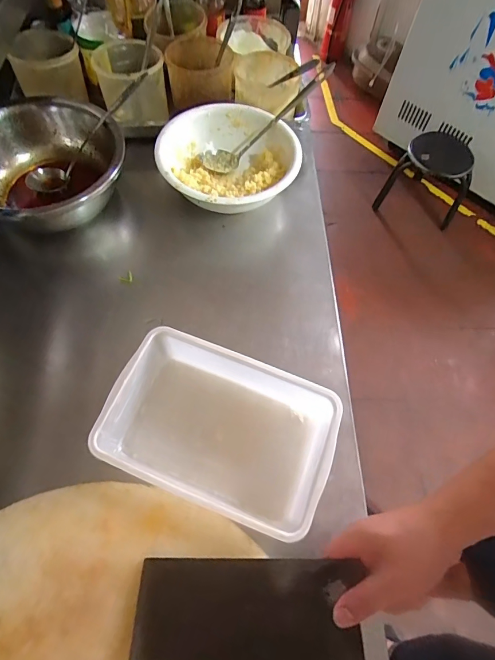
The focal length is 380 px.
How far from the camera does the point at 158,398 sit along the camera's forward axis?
515 mm

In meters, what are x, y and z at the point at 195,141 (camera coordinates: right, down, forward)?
(-0.100, -0.365, 0.728)

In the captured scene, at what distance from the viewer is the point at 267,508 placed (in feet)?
1.510

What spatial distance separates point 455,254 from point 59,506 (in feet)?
6.067

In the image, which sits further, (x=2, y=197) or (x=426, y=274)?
(x=426, y=274)

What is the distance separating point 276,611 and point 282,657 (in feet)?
0.111

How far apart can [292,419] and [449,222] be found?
1757 mm

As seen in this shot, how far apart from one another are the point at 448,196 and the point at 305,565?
1.968 meters

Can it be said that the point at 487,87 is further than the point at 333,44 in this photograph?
No

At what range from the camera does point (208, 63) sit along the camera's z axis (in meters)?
0.757

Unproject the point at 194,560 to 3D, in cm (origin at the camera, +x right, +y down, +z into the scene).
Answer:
(-5.4, 23.4, 38.2)

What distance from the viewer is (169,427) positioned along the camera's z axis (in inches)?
19.68

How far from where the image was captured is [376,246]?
1718 mm

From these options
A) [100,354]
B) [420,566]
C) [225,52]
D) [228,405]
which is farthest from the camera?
[225,52]

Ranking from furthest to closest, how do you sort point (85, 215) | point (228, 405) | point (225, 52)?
point (225, 52), point (85, 215), point (228, 405)

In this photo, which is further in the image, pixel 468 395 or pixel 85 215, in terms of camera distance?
pixel 468 395

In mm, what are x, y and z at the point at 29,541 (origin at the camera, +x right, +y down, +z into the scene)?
(-224, 217, 385)

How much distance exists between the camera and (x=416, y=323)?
1.598 m

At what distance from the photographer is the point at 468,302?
1.650m

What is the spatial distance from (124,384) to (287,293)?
30.9 centimetres

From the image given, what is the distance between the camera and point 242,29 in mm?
832

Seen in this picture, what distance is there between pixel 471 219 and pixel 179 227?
1.730 metres

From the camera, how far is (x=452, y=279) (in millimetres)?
1687
